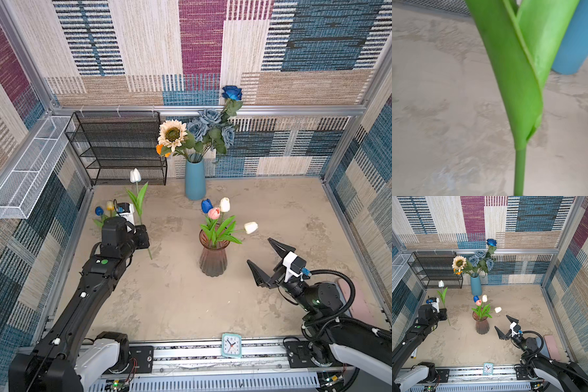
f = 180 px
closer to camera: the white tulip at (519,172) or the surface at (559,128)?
white tulip at (519,172)
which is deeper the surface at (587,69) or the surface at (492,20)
surface at (587,69)
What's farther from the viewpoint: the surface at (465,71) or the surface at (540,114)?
surface at (465,71)
